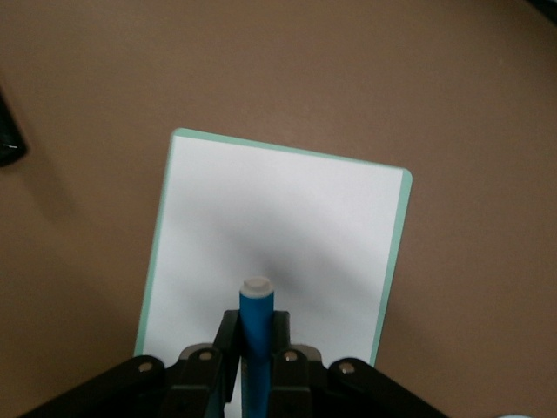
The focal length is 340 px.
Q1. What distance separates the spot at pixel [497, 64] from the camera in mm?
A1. 296 millimeters

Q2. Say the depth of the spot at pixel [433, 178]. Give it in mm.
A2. 301 millimeters

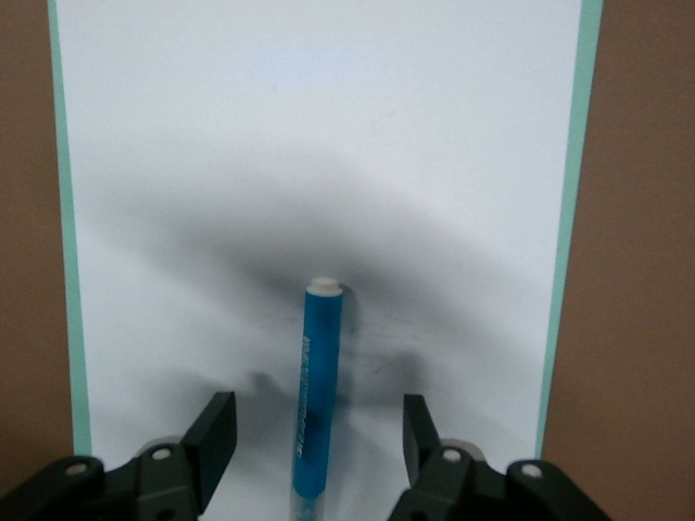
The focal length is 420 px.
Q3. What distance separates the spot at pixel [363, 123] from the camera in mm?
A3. 175 millimeters

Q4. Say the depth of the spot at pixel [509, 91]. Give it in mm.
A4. 173 millimeters

